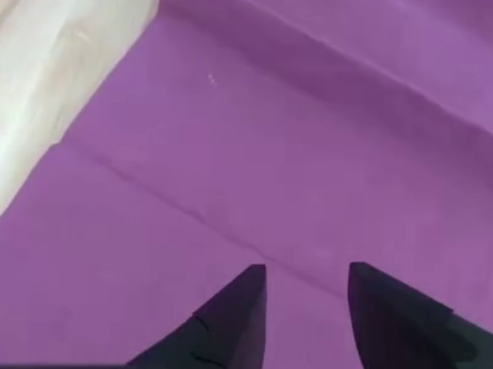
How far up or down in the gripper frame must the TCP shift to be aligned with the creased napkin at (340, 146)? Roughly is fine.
14 millimeters up.
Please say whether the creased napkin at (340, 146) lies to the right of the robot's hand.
Yes.
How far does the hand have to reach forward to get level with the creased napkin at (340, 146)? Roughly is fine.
110 millimeters.
